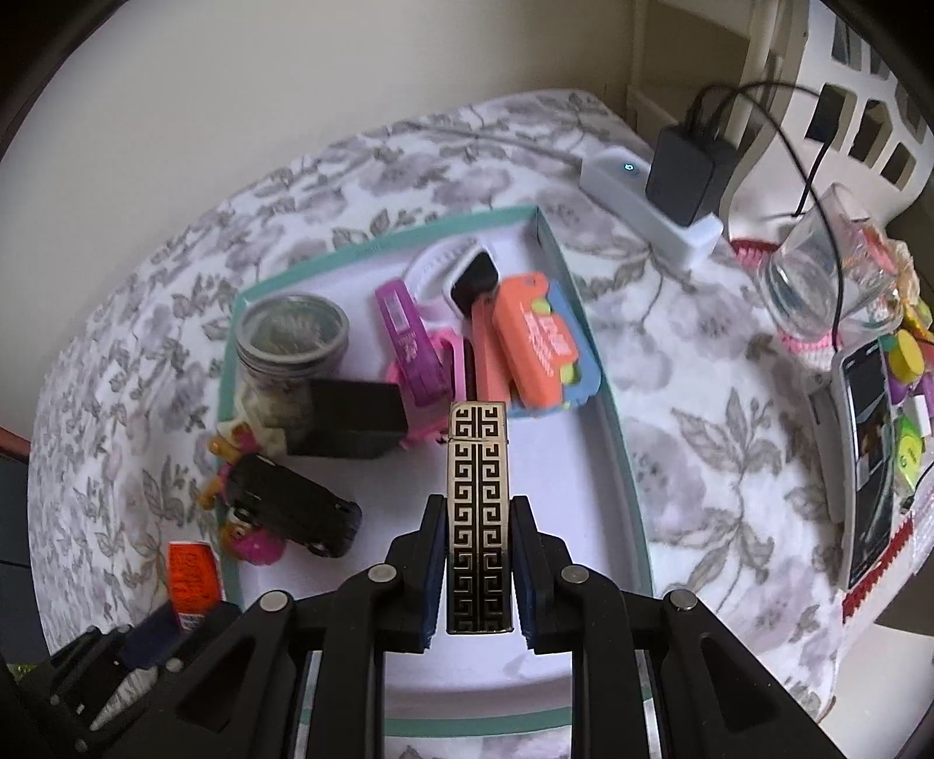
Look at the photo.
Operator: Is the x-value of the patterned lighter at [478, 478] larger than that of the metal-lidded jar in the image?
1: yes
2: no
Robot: 1: yes
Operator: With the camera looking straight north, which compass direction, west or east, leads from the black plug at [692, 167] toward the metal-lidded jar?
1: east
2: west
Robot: 2: west
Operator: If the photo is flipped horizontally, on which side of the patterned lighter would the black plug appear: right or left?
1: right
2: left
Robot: 2: left
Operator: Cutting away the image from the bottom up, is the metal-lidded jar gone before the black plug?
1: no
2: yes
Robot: 2: yes
